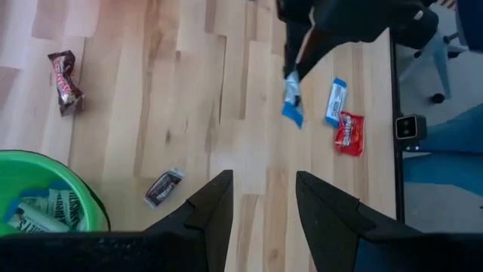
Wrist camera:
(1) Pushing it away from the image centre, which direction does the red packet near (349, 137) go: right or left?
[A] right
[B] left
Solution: A
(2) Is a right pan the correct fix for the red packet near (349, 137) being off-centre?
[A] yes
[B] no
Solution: A
